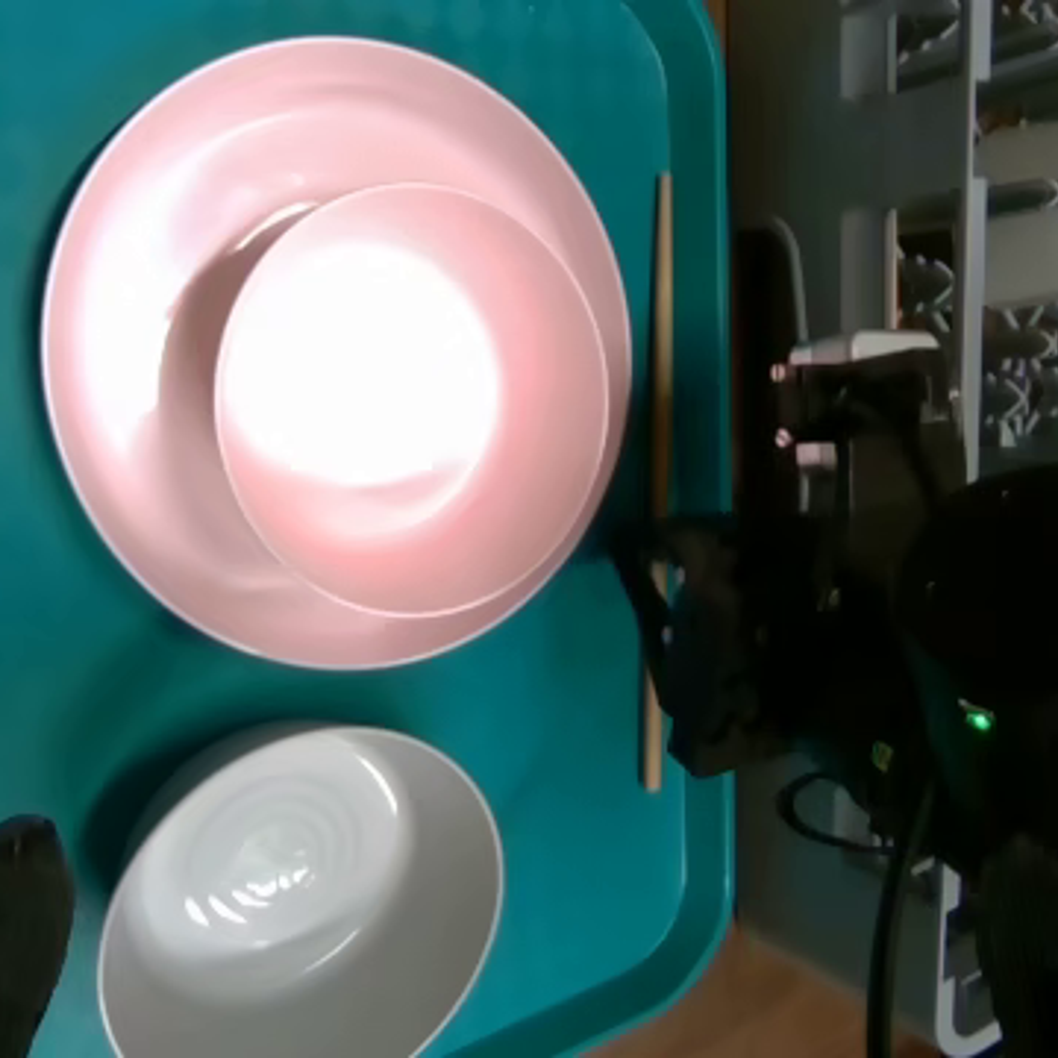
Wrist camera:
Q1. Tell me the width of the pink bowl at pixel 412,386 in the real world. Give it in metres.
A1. 0.117 metres

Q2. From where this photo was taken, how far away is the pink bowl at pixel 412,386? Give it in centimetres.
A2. 31.0 centimetres

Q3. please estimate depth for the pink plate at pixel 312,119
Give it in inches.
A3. 11.0 inches

